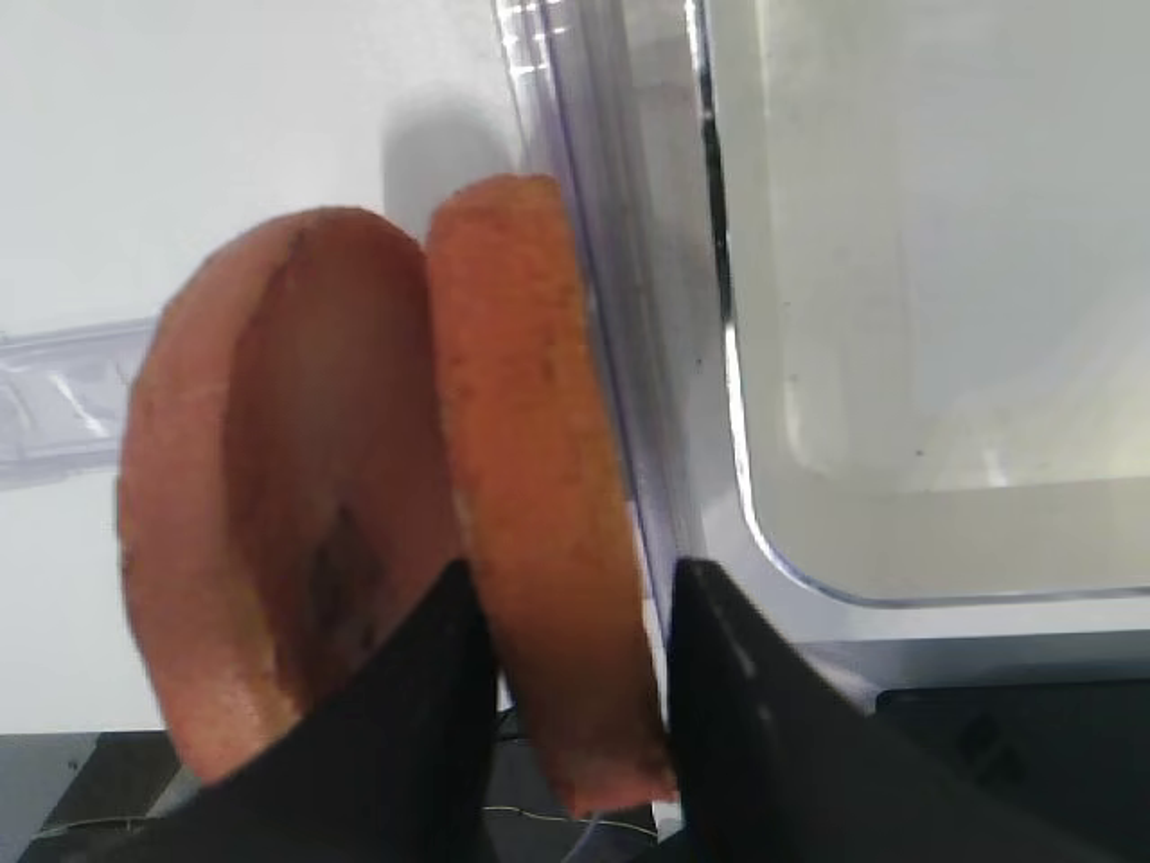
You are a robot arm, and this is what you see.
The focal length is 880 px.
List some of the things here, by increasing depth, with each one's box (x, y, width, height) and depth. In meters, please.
- reddish-brown curved object: [428, 176, 246, 637]; 0.088 m
- reddish-brown curved object: [119, 209, 341, 571]; 0.107 m
- clear plastic strip: [494, 0, 201, 631]; 0.157 m
- white plastic tray: [498, 0, 652, 689]; 0.159 m
- white plastic tray: [719, 0, 431, 602]; 0.163 m
- clear plastic strip: [0, 320, 155, 167]; 0.207 m

